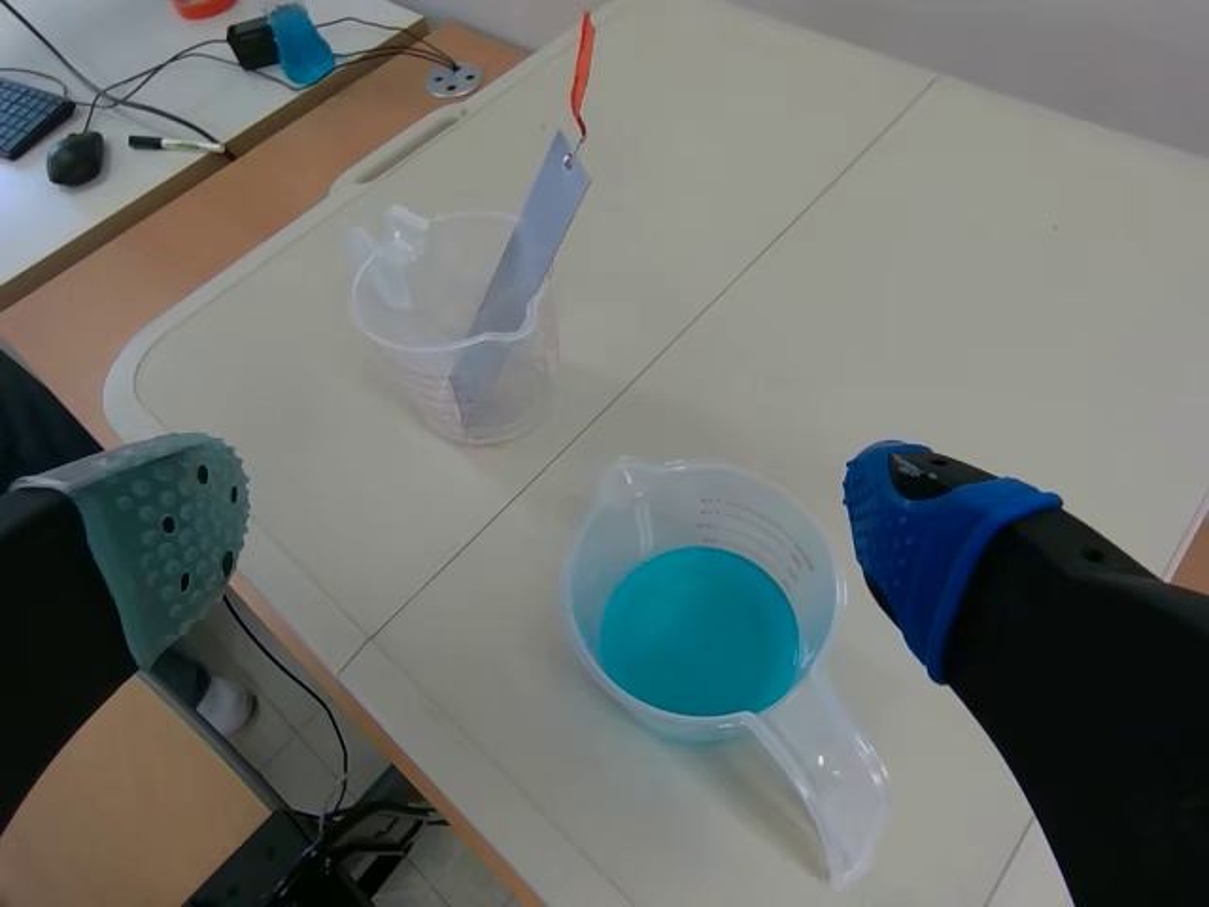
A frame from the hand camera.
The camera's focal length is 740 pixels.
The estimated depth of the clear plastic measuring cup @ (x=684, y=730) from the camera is twenty-seven centimetres.
